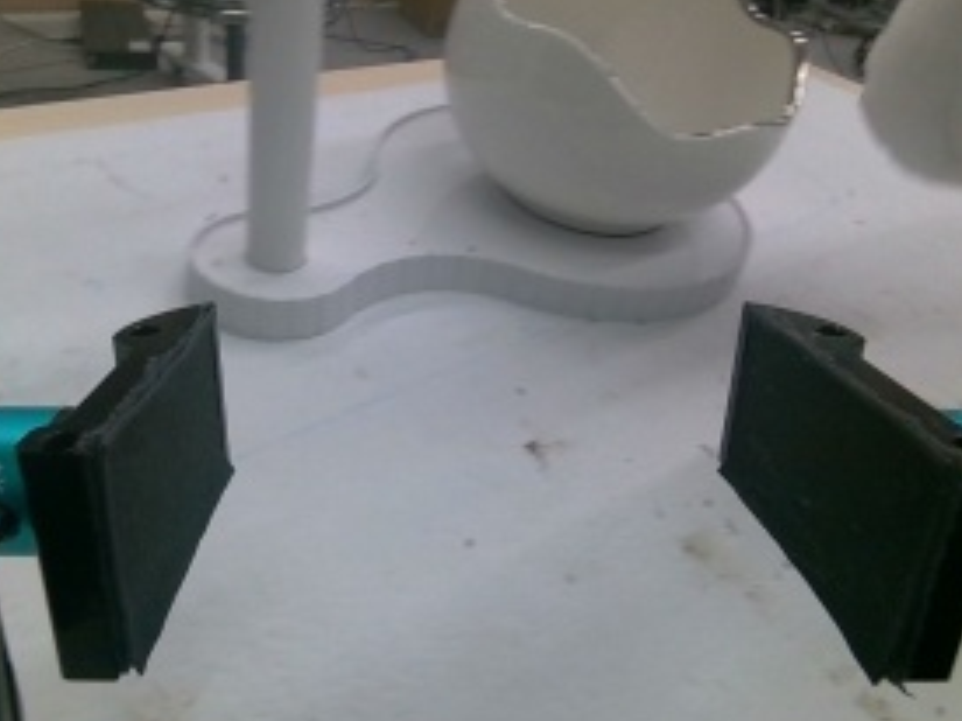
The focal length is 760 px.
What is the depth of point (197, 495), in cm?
9.4
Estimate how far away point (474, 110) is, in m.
0.279
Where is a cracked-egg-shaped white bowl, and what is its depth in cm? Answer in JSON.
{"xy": [638, 29], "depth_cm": 32.5}
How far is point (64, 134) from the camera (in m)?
0.333
